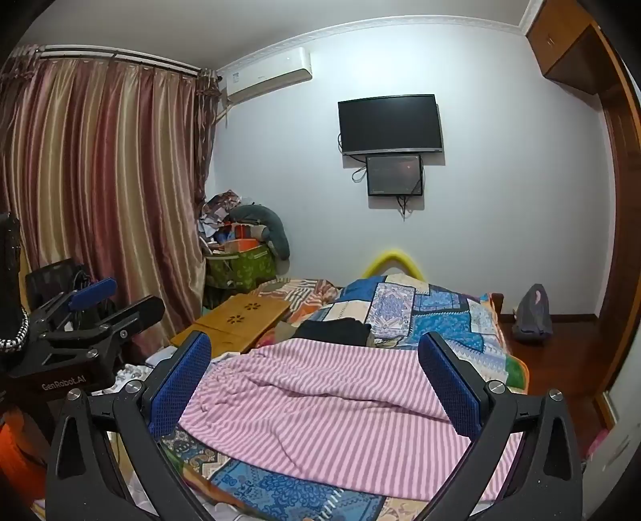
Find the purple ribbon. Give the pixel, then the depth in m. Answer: I can't see the purple ribbon here.
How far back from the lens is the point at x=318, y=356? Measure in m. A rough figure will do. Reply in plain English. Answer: The depth at the point at x=318, y=356 is 0.6 meters.
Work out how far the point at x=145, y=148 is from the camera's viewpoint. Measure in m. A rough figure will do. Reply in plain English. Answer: From the lens, the point at x=145, y=148 is about 1.4 meters away.
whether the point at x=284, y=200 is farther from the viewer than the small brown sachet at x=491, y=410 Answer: The camera can't see the small brown sachet from here.
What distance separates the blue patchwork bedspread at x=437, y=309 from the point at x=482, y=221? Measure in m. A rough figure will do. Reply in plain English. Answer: Measured point to point, the blue patchwork bedspread at x=437, y=309 and the point at x=482, y=221 are 1.1 meters apart.
